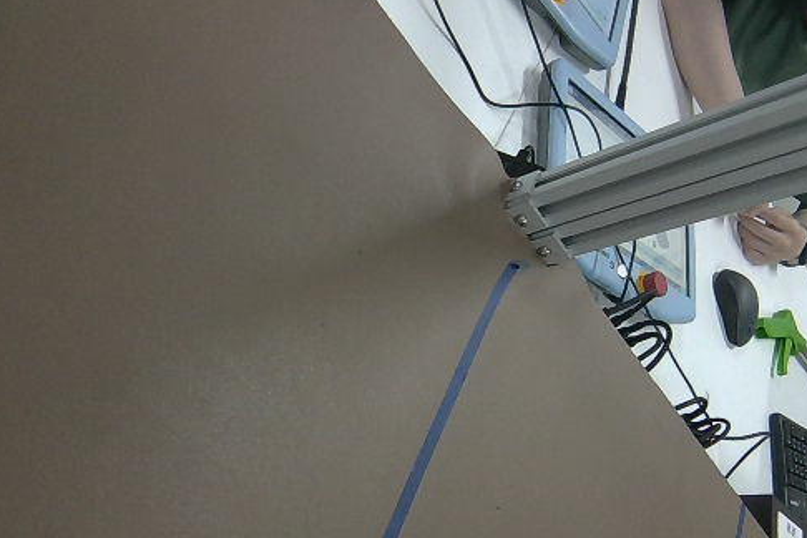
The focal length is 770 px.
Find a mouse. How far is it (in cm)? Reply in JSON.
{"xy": [736, 293], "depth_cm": 105.4}
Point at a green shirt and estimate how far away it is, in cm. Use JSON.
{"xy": [776, 50], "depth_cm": 124.0}
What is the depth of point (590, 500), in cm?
58.0
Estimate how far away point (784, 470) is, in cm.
109.2
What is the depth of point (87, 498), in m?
0.319
